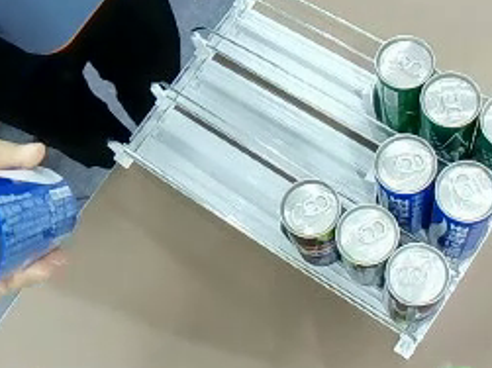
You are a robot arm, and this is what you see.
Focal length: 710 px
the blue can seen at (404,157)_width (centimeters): 4.4
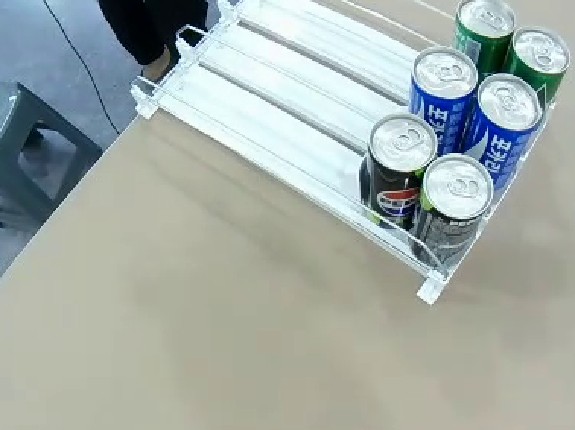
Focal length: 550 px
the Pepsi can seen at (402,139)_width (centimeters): 4.5
